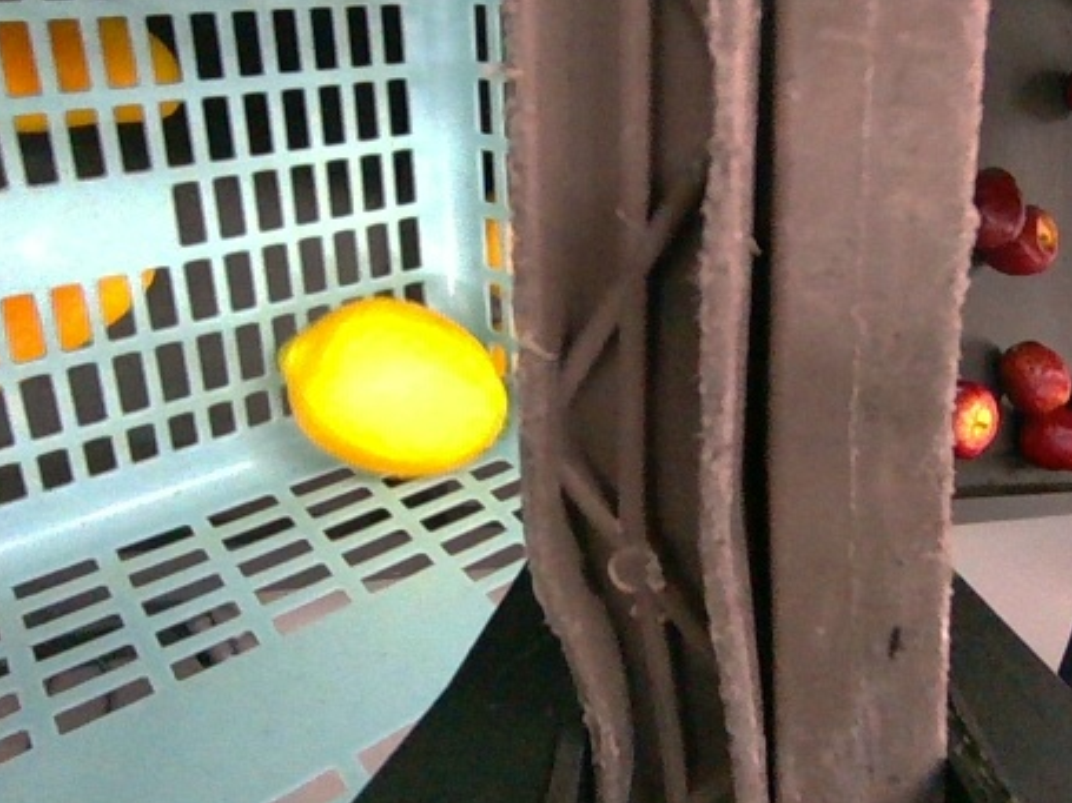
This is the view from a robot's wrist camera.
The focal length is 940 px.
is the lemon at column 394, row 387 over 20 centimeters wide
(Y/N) N
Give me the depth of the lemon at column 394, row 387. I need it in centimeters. about 32.8 centimeters
